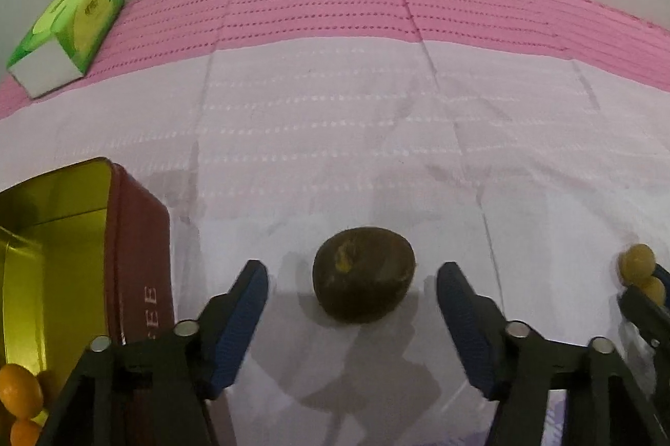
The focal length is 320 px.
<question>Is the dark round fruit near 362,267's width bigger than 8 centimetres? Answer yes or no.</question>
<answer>no</answer>
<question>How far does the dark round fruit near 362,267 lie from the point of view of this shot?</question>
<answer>I'd estimate 11 centimetres.</answer>
